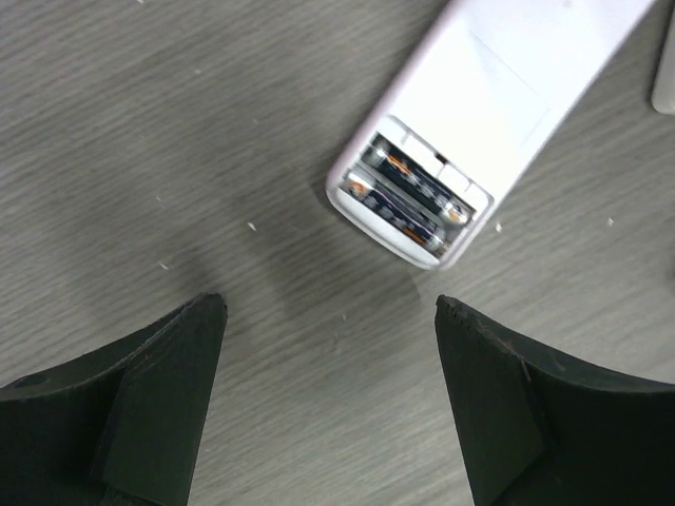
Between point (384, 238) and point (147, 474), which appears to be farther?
point (384, 238)

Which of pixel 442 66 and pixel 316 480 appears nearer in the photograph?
pixel 442 66

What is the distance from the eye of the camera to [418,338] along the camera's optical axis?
0.17 m

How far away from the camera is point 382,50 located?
0.461 ft

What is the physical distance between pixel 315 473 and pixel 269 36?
0.17m

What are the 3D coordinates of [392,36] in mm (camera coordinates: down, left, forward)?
(-74, -18, 140)

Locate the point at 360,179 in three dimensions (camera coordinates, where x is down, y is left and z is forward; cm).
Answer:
(-2.5, -0.7, 13.6)

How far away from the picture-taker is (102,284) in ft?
0.48

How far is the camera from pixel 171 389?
0.331ft

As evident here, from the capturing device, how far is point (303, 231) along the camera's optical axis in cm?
15.2

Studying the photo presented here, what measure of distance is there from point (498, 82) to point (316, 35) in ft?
0.20

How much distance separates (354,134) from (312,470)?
0.459 ft

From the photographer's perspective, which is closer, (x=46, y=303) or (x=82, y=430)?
(x=82, y=430)

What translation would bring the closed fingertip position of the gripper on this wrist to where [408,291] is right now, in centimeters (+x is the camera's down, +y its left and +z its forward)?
(-0.4, -3.1, 1.4)

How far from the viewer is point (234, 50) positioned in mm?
134

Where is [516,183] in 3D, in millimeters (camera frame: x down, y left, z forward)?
(-28, -69, 159)

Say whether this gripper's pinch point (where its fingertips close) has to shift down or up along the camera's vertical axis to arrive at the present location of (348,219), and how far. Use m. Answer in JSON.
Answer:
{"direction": "up", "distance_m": 0.031}

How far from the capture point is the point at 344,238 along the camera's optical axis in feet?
0.51

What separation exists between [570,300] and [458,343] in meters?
0.08

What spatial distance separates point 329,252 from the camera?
0.15 m

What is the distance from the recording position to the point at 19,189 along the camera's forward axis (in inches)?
5.29

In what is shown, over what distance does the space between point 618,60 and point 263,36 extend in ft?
0.43

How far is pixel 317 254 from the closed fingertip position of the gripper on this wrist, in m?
0.02

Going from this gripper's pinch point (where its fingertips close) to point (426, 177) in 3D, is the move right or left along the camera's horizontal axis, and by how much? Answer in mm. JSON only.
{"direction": "right", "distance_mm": 33}

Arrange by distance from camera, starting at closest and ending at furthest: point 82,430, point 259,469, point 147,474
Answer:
point 82,430
point 147,474
point 259,469

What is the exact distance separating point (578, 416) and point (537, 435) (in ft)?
0.05

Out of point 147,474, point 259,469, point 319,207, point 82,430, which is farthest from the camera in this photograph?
point 259,469
